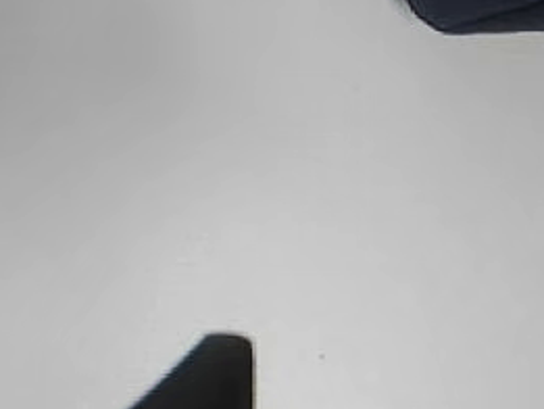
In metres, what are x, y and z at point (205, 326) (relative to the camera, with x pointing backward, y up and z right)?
(-0.276, -0.032, -0.017)

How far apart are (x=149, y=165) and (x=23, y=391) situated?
63mm

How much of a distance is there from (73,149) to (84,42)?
0.027 meters

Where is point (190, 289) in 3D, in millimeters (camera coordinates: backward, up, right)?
(-275, -22, -21)

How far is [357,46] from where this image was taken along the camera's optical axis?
28.2 cm

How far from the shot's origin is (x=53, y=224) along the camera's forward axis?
26.9 centimetres

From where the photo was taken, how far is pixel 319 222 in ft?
0.922

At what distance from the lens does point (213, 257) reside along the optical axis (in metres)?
0.276

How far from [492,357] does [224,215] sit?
0.285ft

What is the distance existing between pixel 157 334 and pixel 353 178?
66 millimetres

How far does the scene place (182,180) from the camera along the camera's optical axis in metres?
0.274

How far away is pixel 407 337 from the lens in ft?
0.938

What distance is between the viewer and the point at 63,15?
0.269 meters

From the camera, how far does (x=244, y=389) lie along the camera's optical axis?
0.365ft

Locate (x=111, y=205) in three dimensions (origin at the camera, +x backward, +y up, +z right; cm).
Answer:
(-27.1, 0.0, -4.1)

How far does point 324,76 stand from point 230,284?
6.2 centimetres

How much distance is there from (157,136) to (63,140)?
23mm

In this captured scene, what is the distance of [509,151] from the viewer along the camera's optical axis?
290 millimetres
